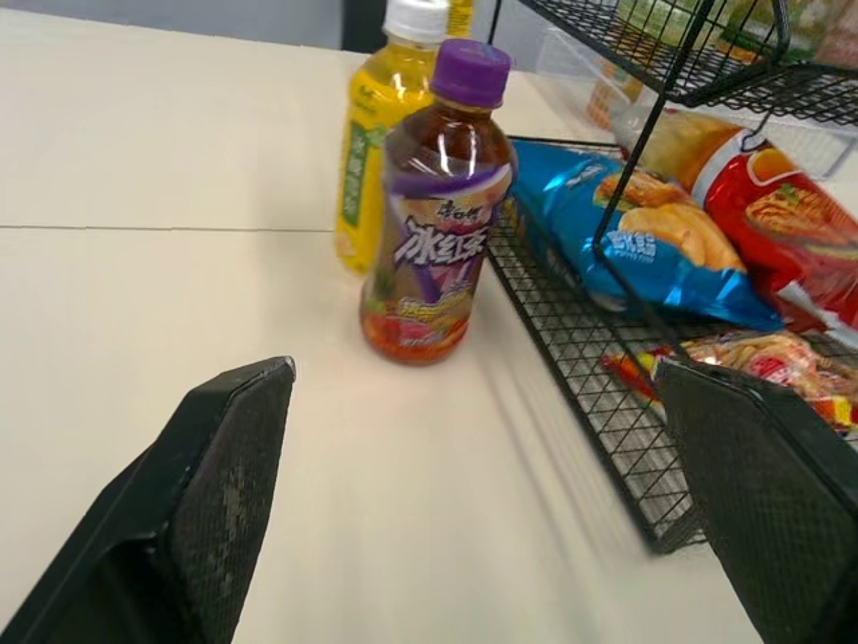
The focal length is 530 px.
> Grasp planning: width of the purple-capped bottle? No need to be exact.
5 centimeters.
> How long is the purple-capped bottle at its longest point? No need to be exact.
15 centimeters.
